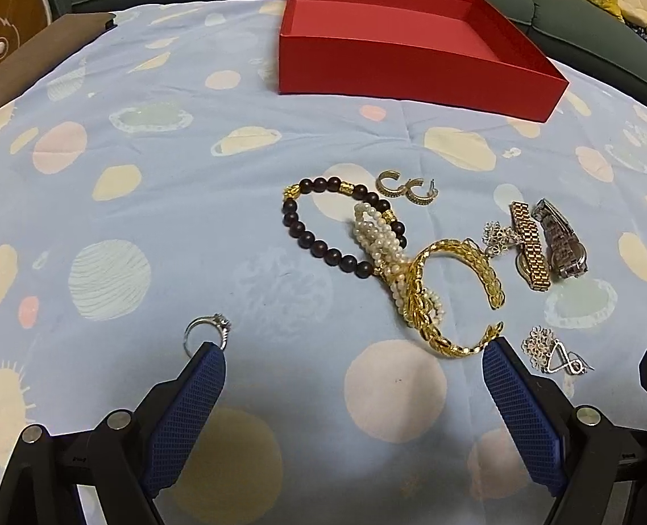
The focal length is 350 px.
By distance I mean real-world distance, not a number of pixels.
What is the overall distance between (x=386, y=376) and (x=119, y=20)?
0.53 meters

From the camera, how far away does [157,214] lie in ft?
0.59

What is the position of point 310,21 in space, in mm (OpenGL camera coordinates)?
(-20, 258, -316)

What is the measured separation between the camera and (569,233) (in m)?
0.18

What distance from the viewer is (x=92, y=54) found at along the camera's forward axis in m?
0.28

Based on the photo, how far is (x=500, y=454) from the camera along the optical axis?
0.13 m

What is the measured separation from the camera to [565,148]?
0.24 metres

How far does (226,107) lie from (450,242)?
181mm

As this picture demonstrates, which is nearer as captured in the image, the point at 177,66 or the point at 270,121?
the point at 270,121

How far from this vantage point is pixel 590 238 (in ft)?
0.64

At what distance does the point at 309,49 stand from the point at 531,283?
206mm

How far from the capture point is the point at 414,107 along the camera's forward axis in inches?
9.65

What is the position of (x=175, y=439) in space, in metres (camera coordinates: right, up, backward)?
(-0.040, -0.047, -0.080)

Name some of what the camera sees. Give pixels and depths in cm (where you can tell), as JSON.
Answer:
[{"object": "silver watch", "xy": [560, 238], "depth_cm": 18.2}, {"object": "brown board", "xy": [36, 58]}, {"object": "silver ring", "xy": [207, 331]}, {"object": "gold watch", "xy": [530, 245], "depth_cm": 18.2}, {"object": "gold bangle", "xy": [422, 311]}, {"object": "empty red box", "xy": [411, 80], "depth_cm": 23.2}]

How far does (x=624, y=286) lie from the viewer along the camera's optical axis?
0.18 m

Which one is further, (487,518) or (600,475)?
(487,518)

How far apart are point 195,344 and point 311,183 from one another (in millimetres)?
106

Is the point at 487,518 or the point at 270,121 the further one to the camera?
the point at 270,121
